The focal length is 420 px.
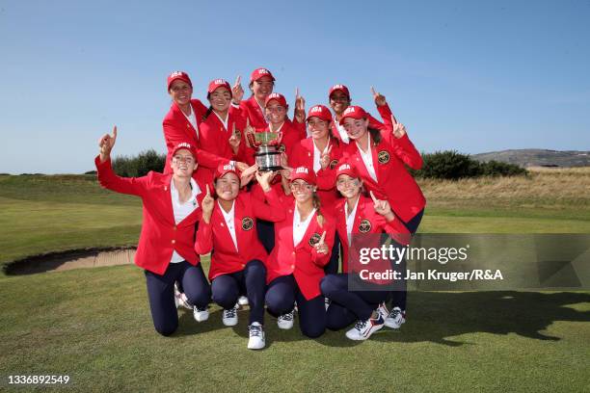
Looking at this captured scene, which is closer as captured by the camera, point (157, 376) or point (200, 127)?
point (157, 376)

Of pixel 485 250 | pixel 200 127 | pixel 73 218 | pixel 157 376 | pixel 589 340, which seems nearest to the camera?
pixel 157 376

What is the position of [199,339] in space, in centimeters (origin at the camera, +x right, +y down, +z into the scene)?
(-98, 146, 430)

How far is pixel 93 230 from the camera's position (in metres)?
11.7

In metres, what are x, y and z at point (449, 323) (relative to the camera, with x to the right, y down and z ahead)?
(1.72, 1.41, 4.69)

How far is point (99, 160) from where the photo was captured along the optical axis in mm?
4691

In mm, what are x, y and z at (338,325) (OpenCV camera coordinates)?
(477, 1401, 4586)

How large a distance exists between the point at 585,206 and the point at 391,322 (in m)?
16.0

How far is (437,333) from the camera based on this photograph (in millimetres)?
4359

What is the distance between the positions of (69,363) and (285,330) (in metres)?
2.10

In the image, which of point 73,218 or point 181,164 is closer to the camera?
point 181,164

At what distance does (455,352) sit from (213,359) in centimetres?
221

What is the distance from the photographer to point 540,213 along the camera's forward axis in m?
13.9

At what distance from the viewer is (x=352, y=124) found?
16.6 feet

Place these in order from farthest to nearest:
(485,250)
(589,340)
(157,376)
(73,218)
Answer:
(73,218) > (485,250) > (589,340) > (157,376)

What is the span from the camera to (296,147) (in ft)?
18.4

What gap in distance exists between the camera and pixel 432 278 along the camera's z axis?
6.52 metres

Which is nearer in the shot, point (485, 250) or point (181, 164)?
point (181, 164)

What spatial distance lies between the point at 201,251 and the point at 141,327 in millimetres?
1028

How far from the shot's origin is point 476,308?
527cm

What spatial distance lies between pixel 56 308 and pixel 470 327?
16.2ft

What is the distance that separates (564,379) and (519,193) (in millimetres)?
24407

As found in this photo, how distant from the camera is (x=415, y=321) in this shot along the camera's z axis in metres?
4.81
